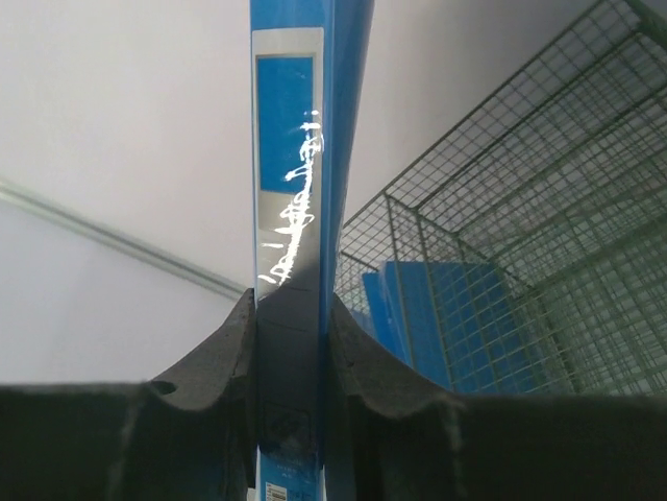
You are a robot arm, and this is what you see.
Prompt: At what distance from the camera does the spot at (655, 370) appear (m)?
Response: 0.43 meters

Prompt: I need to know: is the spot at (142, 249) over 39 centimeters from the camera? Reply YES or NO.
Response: YES

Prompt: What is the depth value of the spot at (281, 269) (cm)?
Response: 10 centimeters

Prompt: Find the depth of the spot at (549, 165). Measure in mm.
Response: 473 millimeters

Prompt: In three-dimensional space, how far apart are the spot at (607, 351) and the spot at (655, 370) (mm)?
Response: 44 millimeters

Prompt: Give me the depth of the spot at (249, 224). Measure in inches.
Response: 29 inches

